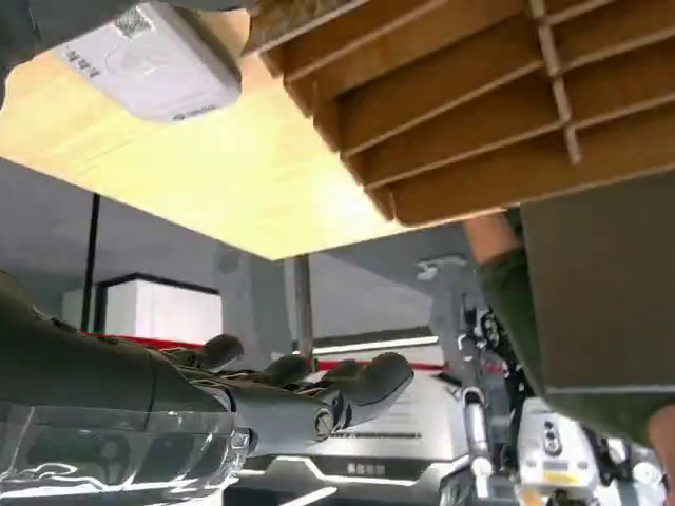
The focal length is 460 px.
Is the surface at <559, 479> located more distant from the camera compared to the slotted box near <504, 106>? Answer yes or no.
Yes.
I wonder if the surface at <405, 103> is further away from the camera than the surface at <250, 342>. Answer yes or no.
No.
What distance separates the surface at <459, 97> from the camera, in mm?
214 millimetres.
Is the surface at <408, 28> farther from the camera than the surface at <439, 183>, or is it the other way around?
The surface at <439, 183>.
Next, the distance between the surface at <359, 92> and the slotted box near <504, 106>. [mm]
74 millimetres.
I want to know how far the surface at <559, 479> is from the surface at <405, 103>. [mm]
2098 millimetres.
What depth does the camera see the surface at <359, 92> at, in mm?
250 millimetres.
